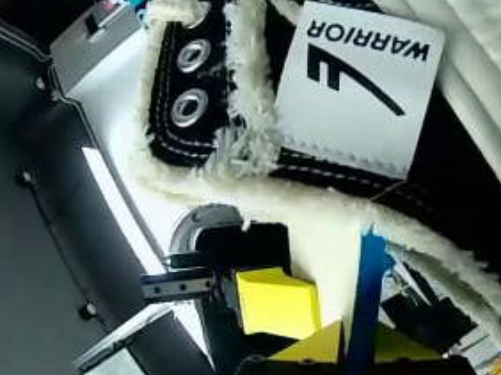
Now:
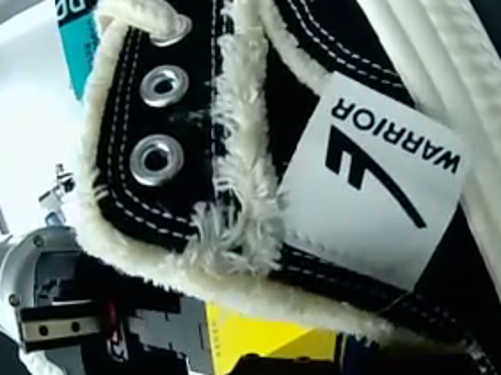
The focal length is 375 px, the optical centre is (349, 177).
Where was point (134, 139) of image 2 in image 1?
[173, 97]
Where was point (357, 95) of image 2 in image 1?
[328, 14]
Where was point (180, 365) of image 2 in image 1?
hidden
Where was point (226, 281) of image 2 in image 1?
[236, 183]
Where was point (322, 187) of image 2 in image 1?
[308, 96]
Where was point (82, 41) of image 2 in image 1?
hidden
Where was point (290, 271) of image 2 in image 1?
[289, 169]
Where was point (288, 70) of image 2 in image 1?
[283, 18]
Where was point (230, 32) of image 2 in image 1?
[233, 1]
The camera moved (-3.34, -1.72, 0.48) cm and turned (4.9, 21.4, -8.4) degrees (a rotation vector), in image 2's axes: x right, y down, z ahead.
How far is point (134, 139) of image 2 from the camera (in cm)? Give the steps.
Same point in image 1: (173, 97)
Lens distortion: too large to triangulate
Estimated depth ≈ 7.0 cm
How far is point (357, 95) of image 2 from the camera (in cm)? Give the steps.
Same point in image 1: (328, 14)
Lens distortion: too large to triangulate
Estimated depth ≈ 7.7 cm
